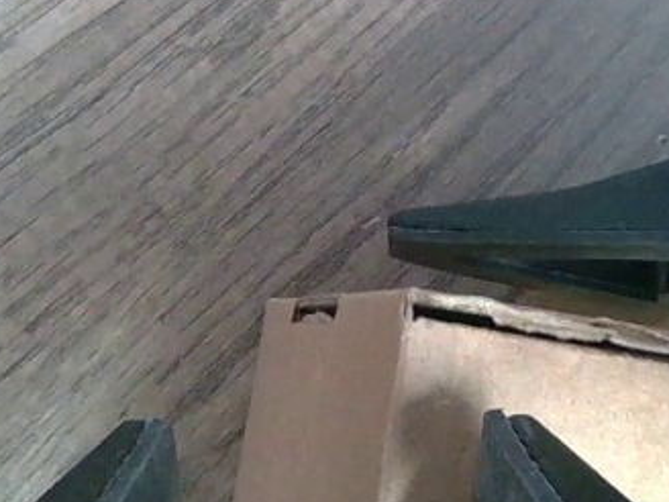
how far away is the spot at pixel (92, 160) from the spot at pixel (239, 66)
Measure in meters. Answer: Approximately 0.041 meters.
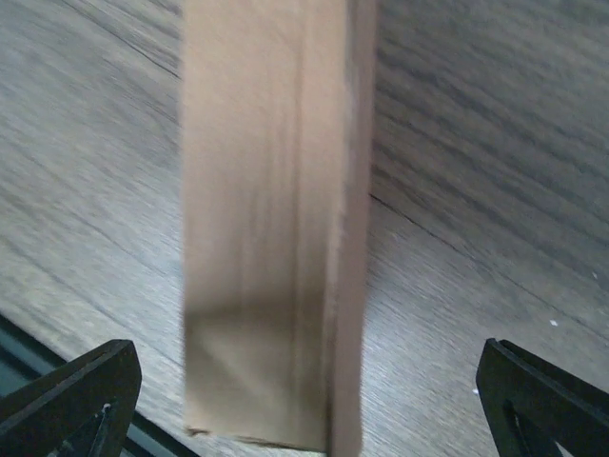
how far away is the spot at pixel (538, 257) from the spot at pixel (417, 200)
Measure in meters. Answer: Approximately 0.062 meters.
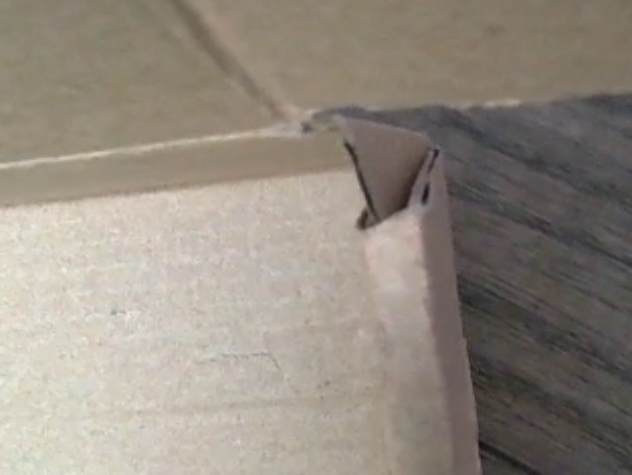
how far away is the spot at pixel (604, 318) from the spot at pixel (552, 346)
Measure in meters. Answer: Approximately 0.010 meters.
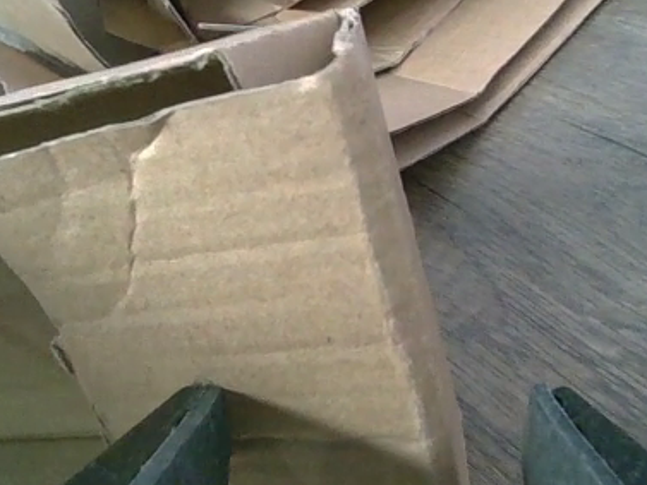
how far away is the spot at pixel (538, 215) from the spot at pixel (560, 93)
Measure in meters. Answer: Approximately 0.051 meters.
